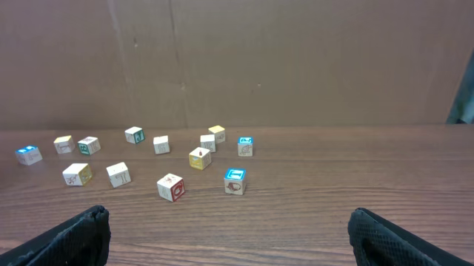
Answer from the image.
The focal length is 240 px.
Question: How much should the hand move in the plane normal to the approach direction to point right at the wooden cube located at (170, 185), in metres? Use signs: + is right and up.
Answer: (-0.102, -0.161)

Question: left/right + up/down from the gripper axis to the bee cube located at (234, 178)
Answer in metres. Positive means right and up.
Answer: (-0.002, -0.156)

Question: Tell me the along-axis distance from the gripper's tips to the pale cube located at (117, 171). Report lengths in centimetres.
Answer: 28.3

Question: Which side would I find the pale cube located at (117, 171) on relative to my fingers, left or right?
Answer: left

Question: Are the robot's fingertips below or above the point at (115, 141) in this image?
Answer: Below

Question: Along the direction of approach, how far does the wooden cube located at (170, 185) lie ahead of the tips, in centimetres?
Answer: 23.6

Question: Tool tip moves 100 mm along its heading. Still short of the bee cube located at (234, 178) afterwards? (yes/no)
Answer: Yes

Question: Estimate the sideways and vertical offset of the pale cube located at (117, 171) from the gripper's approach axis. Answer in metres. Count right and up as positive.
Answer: (-0.210, -0.168)

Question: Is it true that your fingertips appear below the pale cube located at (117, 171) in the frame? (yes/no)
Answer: Yes

